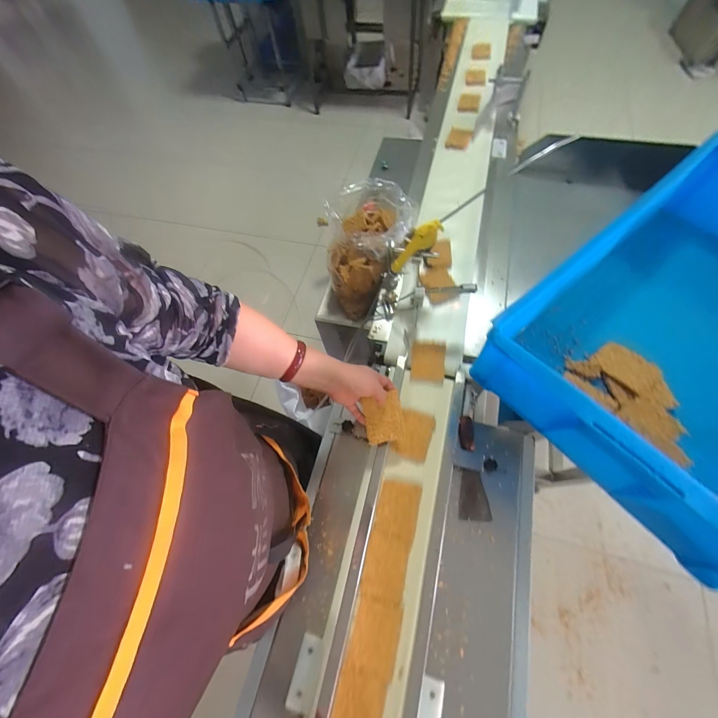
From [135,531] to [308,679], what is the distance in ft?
1.551

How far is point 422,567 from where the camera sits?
0.513 m

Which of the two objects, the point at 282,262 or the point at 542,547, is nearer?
the point at 542,547

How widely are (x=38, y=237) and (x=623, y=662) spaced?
1589 mm

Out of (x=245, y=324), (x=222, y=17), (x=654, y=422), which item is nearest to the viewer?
(x=245, y=324)

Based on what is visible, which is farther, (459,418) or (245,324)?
(459,418)

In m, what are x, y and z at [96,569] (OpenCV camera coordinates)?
(-0.131, 0.105, 0.157)

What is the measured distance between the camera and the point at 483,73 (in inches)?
43.75

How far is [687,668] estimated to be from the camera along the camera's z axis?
918 millimetres

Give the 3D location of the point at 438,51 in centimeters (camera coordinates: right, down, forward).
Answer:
(40.9, -158.2, 161.6)

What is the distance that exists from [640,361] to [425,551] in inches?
18.89

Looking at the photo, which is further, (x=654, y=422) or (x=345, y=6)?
(x=345, y=6)

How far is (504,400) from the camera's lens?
54.5 centimetres

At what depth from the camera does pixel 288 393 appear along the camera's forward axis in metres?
1.075

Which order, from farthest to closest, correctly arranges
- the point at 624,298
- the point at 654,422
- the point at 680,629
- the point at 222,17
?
the point at 222,17
the point at 680,629
the point at 624,298
the point at 654,422

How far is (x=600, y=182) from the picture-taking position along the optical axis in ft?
2.810

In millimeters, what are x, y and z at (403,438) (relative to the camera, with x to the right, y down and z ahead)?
(81, 145, 576)

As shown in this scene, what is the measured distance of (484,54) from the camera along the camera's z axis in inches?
46.27

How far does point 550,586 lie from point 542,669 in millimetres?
232

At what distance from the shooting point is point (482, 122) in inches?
41.59

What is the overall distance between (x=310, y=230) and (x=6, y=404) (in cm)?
176.3

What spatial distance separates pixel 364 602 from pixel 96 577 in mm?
447

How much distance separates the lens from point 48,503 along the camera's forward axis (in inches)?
5.72
